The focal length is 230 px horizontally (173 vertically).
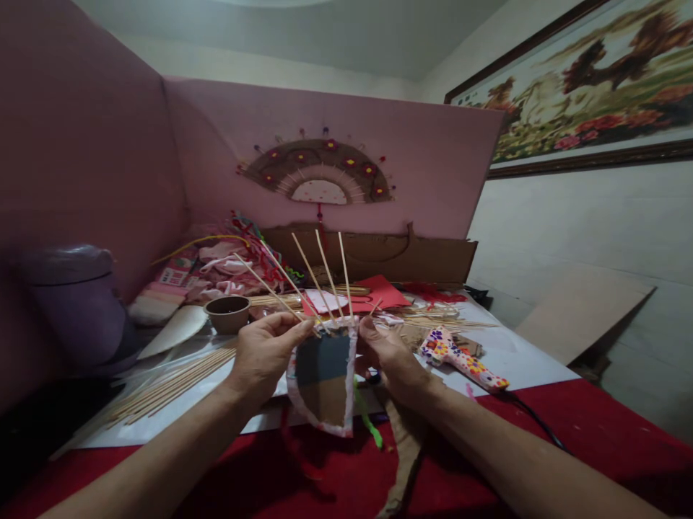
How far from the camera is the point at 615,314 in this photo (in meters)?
1.094

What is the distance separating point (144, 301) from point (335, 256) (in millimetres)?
420

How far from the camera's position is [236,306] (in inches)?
15.86

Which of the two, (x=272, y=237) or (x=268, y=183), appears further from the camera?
(x=272, y=237)

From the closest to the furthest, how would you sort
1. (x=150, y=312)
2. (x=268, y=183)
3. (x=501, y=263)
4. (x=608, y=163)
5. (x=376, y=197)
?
1. (x=150, y=312)
2. (x=268, y=183)
3. (x=376, y=197)
4. (x=608, y=163)
5. (x=501, y=263)

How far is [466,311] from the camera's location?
538 millimetres

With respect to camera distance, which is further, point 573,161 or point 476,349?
point 573,161

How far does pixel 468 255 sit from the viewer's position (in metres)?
0.715

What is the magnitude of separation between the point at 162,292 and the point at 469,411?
507 mm

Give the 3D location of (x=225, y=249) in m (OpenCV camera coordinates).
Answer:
(-0.285, -0.032, 0.519)

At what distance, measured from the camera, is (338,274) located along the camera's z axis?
0.662 meters

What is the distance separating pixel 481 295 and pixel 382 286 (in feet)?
4.683

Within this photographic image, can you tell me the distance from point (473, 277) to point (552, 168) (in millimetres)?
1008

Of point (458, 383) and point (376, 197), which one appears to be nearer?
point (458, 383)

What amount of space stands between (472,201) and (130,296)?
82.8 cm

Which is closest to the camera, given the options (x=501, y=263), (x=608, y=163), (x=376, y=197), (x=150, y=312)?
(x=150, y=312)

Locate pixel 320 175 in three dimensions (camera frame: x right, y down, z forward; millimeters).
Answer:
(-64, -273, 552)

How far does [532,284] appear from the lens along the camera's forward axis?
4.583 feet

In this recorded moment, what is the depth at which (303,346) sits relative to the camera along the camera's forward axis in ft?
0.864

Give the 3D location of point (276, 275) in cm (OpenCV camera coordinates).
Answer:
(-16.5, 4.9, 52.6)

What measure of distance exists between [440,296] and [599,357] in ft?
4.004

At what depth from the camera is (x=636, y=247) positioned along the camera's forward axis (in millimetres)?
1030

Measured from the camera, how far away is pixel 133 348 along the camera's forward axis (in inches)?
12.28
